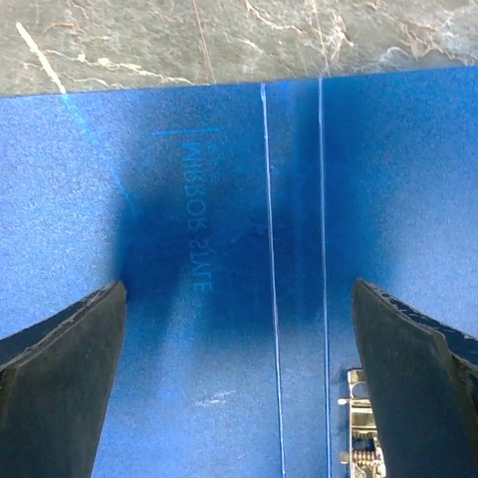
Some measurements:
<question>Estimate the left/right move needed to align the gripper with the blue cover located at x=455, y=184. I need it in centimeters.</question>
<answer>Best guess: 8 centimeters right.</answer>
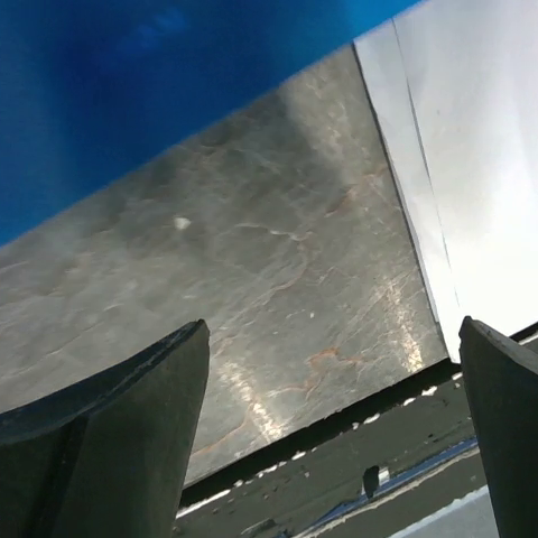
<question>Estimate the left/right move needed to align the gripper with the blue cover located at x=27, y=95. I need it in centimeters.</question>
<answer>Best guess: 8 centimeters left.</answer>
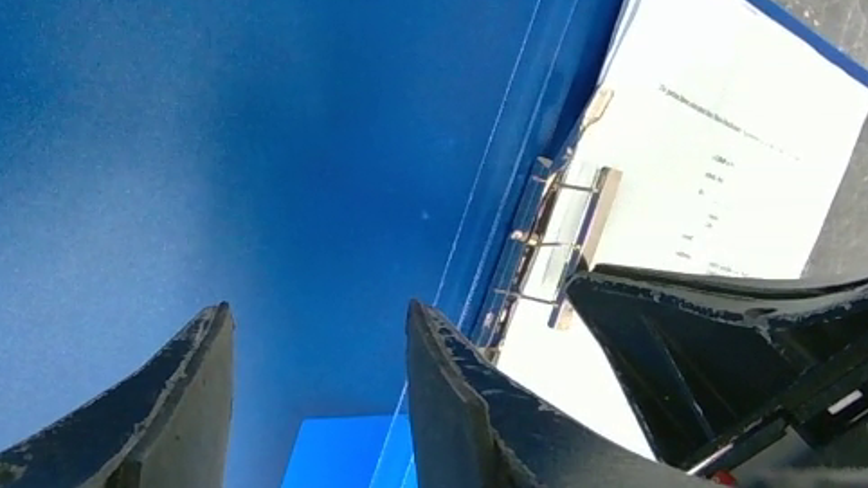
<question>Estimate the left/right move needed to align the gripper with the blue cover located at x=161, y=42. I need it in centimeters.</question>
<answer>Best guess: 5 centimeters left.</answer>
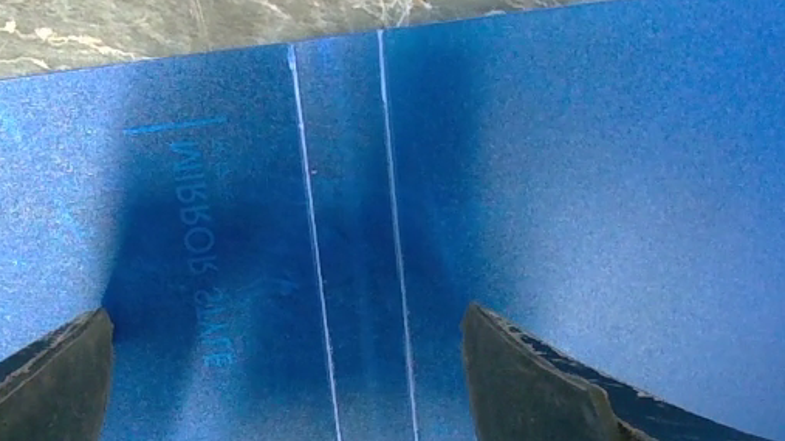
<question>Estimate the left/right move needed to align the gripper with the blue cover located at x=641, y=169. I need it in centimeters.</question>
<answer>Best guess: 8 centimeters right.</answer>
